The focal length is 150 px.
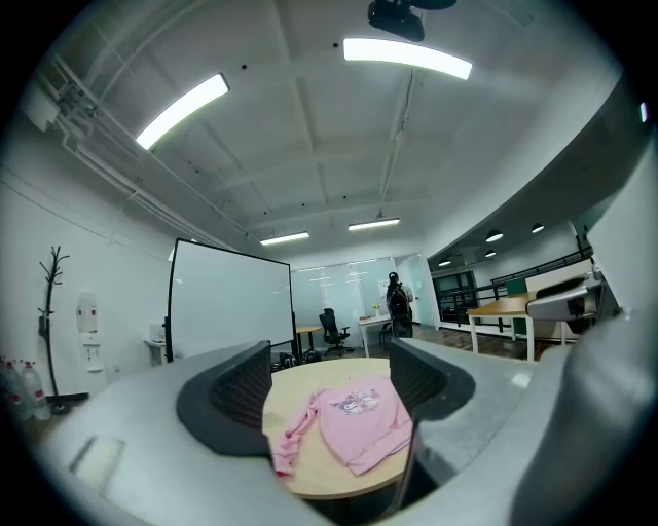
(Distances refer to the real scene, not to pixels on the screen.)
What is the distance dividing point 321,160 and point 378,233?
2820 millimetres

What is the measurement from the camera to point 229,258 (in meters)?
1.195

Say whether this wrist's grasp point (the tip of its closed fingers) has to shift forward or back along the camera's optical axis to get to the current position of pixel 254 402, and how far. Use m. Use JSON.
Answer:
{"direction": "back", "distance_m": 0.051}

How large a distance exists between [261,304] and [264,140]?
2504 mm

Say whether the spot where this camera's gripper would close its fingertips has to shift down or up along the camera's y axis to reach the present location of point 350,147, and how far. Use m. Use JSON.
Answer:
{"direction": "up", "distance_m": 2.155}

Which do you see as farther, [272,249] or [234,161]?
[272,249]

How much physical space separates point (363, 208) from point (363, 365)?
3.697 m

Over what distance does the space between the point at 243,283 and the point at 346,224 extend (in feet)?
12.491

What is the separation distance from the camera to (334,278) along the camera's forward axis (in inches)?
170.65

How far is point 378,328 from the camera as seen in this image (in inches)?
149.28

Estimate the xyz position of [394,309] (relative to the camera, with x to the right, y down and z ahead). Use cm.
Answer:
(108.4, 74.4, 247.9)

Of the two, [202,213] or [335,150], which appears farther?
[202,213]

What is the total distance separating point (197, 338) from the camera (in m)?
0.832

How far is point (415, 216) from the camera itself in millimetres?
4465

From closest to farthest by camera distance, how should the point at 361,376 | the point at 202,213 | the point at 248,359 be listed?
the point at 248,359, the point at 361,376, the point at 202,213

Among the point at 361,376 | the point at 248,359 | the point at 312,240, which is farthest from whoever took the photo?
the point at 312,240

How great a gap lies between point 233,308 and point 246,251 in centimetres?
369.5

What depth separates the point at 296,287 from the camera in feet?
14.338

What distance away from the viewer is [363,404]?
1.555ft

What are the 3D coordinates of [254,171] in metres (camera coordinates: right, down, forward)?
(-1.425, -1.789, 2.473)

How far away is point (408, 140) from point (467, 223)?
193.9 centimetres

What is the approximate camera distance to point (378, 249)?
4.451 metres

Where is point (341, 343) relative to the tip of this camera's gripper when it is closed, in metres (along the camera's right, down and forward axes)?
(0.276, 1.898, 3.542)

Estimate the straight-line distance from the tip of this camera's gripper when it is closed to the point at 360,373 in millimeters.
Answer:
885

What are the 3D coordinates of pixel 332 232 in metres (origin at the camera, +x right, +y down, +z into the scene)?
(0.065, -1.033, 4.708)

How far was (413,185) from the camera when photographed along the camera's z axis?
335.3cm
